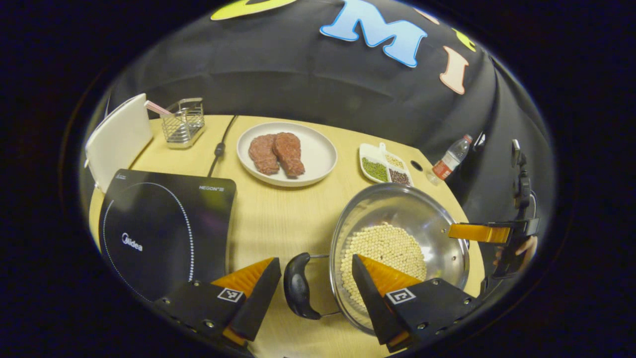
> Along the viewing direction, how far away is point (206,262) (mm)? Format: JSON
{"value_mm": 112}
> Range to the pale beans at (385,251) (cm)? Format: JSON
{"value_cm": 22.0}
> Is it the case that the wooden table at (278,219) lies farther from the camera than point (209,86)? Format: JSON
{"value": false}
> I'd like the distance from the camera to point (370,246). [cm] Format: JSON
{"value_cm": 22.1}
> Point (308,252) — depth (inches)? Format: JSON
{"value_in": 8.0}
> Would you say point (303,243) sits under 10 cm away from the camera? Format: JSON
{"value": false}
